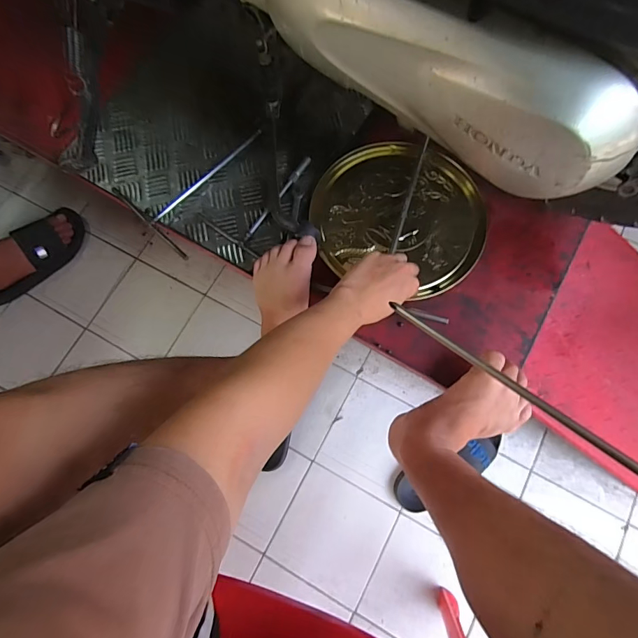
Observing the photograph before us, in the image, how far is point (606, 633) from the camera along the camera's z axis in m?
0.24

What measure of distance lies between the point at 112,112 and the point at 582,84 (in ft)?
2.25

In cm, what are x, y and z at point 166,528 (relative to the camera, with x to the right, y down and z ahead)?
(-6.9, 9.5, 17.9)

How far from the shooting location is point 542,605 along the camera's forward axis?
0.897ft

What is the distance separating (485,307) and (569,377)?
1.013 feet

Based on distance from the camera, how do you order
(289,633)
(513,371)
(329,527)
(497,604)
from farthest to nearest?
1. (329,527)
2. (513,371)
3. (289,633)
4. (497,604)

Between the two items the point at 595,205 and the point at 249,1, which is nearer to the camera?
the point at 249,1

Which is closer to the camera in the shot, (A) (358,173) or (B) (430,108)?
(B) (430,108)

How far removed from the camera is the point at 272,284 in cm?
52.8

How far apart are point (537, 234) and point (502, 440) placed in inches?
17.24

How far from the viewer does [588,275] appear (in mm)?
771

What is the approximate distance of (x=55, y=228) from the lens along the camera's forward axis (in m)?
0.92

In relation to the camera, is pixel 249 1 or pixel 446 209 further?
pixel 446 209

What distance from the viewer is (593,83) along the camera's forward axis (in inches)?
11.33

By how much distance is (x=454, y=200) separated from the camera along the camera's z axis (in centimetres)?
62.3

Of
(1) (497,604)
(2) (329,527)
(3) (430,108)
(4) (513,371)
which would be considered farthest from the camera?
(2) (329,527)

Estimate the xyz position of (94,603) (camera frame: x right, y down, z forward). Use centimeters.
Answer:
(-8.4, 10.7, 14.9)

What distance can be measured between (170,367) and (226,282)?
604mm

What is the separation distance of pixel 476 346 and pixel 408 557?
471 mm

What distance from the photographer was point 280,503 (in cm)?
79.7

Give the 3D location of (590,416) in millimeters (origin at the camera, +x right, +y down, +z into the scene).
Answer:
(513, 185, 748)

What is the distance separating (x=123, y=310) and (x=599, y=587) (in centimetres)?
95.3

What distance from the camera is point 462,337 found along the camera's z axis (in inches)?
22.05
